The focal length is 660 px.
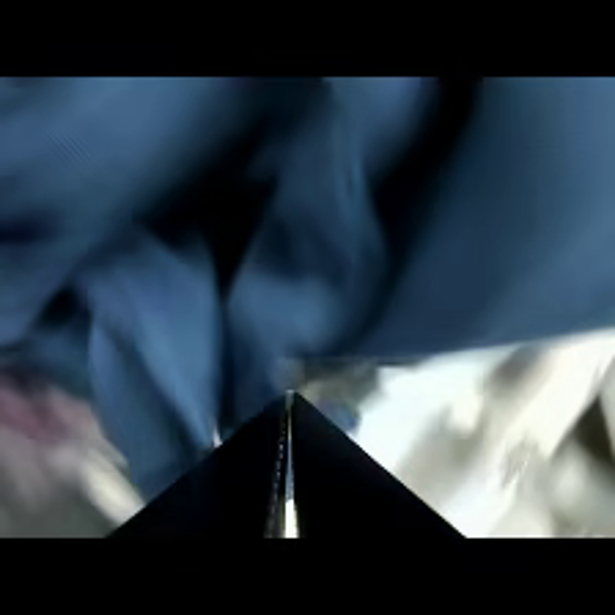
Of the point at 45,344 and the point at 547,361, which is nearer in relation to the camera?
the point at 45,344

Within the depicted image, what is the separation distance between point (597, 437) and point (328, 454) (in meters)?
0.442

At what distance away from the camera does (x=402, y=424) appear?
402mm

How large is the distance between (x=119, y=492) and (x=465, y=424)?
23.3cm

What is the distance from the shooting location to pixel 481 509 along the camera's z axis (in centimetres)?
43.1

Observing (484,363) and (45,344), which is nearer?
(45,344)

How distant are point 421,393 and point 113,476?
0.632ft

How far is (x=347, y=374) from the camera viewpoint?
389mm

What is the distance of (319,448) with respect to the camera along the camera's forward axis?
0.146m

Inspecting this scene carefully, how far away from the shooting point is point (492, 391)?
1.490ft

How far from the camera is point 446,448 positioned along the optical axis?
1.412 feet

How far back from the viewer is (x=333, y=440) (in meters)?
0.148

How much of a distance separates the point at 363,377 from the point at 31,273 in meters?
0.207

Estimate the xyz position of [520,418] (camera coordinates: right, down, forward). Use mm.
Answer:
(166, 71, 468)

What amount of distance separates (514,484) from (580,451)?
100 millimetres

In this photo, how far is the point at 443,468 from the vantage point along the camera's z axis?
16.96 inches

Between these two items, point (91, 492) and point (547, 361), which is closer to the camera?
point (91, 492)

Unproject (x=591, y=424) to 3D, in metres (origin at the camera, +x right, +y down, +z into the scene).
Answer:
(0.234, 0.081, 0.507)

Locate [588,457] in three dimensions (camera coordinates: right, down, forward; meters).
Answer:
(0.235, 0.108, 0.514)

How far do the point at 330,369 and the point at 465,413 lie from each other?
0.367ft

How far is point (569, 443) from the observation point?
19.53 inches
